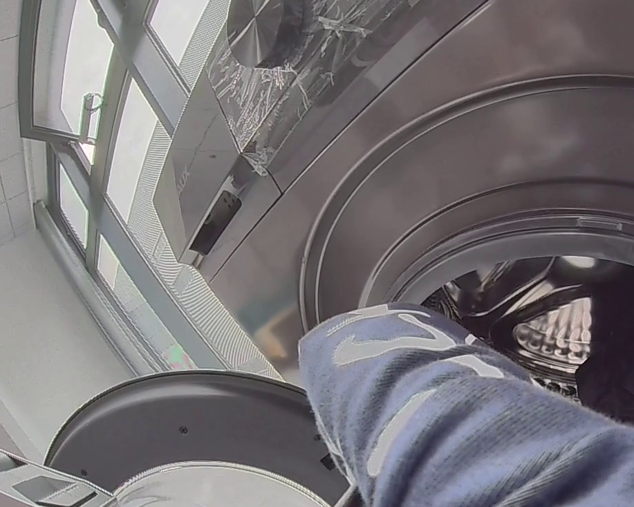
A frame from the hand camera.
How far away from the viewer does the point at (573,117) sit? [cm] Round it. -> 13 centimetres.
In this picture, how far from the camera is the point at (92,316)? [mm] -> 3457 millimetres.
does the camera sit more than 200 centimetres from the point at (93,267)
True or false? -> True.
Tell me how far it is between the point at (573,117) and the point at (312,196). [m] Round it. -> 0.16 metres.
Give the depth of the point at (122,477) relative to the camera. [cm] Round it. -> 31 centimetres.
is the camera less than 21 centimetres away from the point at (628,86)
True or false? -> True.
